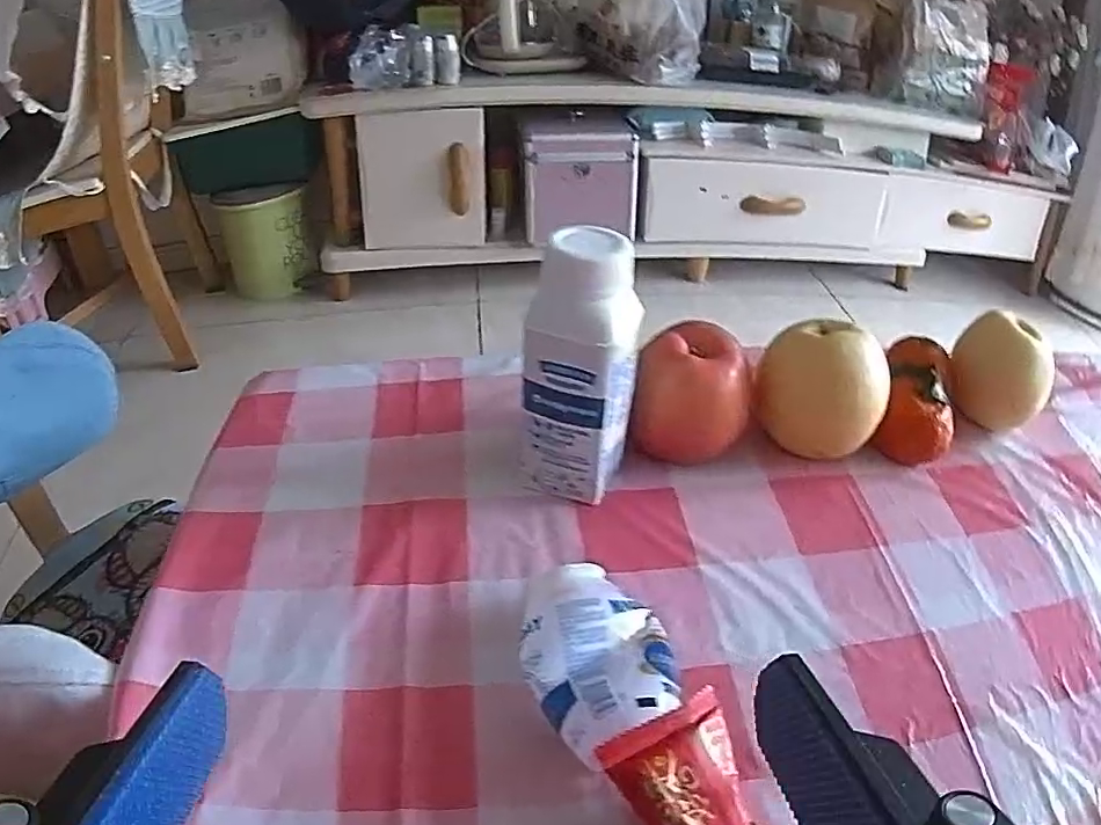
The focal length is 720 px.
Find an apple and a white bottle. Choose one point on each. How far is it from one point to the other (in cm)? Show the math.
Apple: pixel (694, 370), depth ≈ 35.3 cm
White bottle: pixel (584, 316), depth ≈ 30.1 cm
Gap in the image plane ≈ 6.5 cm
Depth gap = 35.3 - 30.1 = 5.2 cm
Distance = sqrt(gap in the image plane^2 + depth gap^2) = sqrt(6.5^2 + 5.2^2) = 8.3 cm
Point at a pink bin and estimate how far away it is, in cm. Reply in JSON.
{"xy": [584, 154], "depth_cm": 122.8}
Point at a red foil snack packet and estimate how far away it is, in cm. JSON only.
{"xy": [675, 767], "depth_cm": 22.3}
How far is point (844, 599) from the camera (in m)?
0.313
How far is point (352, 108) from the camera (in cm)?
116.5
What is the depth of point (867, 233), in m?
1.358
